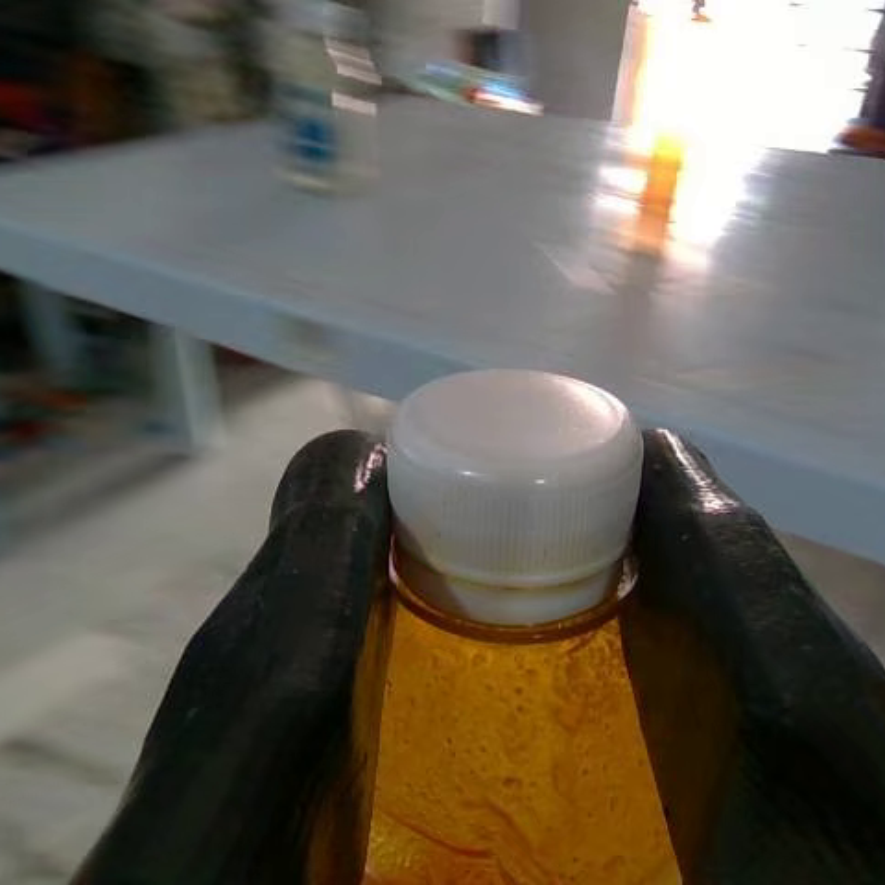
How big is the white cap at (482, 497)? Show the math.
Actual size ≈ 2.6 cm
Edge pixels: (391, 497), (637, 497)
Size in pixels = 637 - 391 = 246 px
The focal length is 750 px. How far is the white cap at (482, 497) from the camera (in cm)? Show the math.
Distance from the camera = focal length * actual size / size in pixels = 750 * 2.6 / 246 = 7.9 cm
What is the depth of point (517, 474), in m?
0.073
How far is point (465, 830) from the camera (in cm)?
9.6
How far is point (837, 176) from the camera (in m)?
0.873
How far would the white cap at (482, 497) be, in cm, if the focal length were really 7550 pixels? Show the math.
Distance from the camera = focal length * actual size / size in pixels = 7550 * 2.6 / 246 = 79.8 cm
